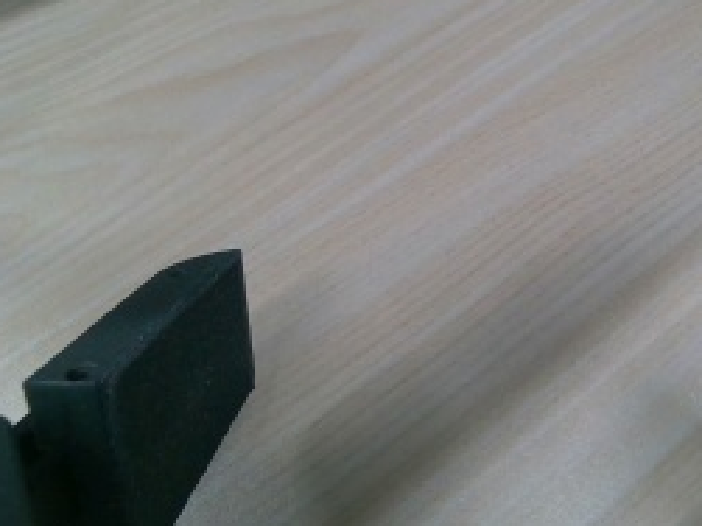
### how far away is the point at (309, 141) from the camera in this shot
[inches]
The depth of the point at (309, 141) is 5.8 inches.

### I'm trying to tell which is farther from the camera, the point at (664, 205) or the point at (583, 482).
Comparing the point at (583, 482) and the point at (664, 205), the more distant object is the point at (664, 205).

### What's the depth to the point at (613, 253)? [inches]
The range from the camera to the point at (613, 253) is 4.7 inches.

